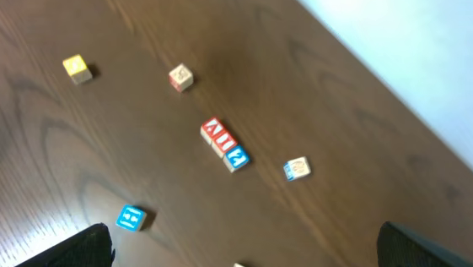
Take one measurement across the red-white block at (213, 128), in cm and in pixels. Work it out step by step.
Actual span ≈ 3.7 cm
Endpoints: (203, 137), (220, 123)
Apparent span = √((220 − 203)² + (137 − 123)²) = 22 px
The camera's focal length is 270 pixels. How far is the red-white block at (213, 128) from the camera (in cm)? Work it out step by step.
Depth = focal length × actual span / apparent span = 270 × 3.7 / 22 = 45.4 cm
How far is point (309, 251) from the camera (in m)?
0.447
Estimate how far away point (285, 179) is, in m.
0.479
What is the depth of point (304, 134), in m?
0.512
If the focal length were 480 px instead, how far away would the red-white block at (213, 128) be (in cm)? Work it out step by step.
Depth = focal length × actual span / apparent span = 480 × 3.7 / 22 = 80.7 cm
